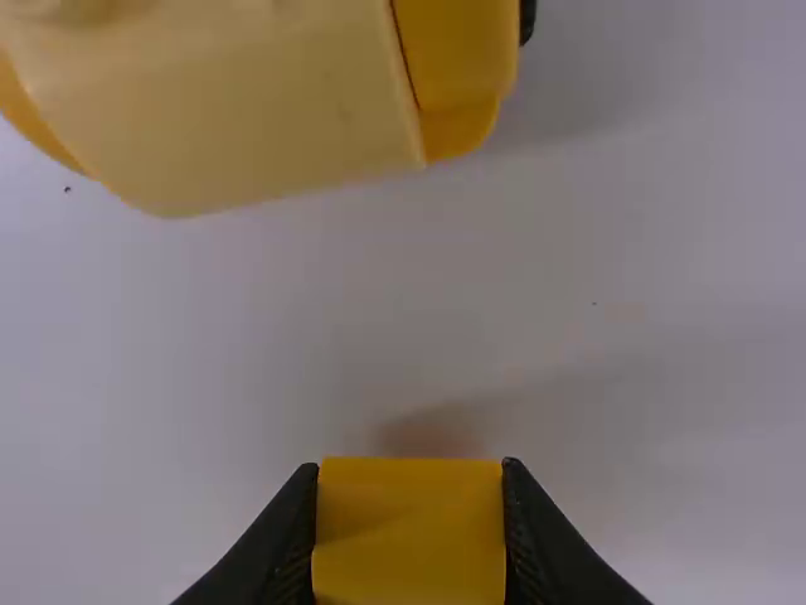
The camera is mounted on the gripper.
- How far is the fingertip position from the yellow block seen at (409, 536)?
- ~1.2 cm.
